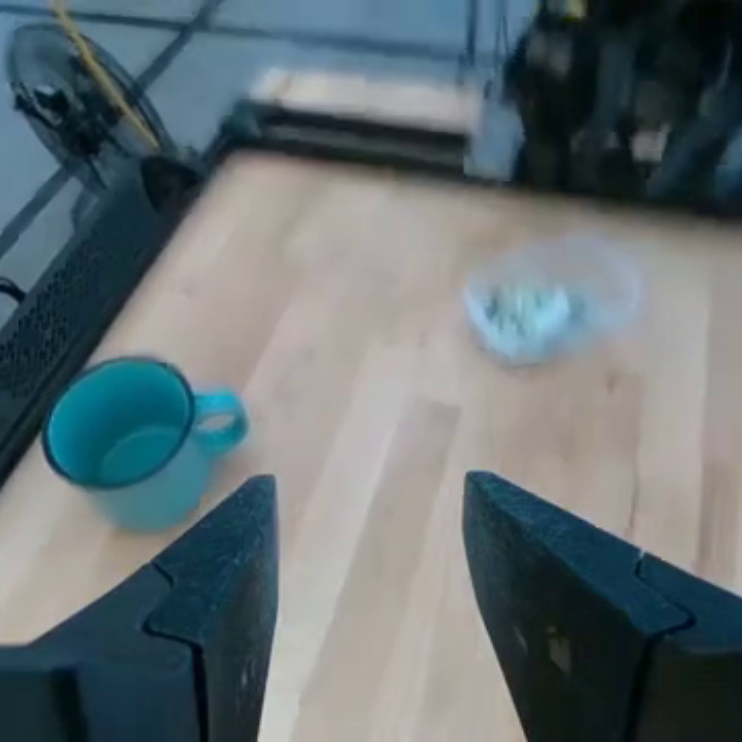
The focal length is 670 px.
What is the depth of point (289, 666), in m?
0.46
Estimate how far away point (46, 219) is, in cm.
201.5
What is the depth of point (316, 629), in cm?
47.6
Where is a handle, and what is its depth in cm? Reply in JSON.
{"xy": [219, 402], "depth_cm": 50.5}
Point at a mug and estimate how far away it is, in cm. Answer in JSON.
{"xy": [130, 444], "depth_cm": 54.0}
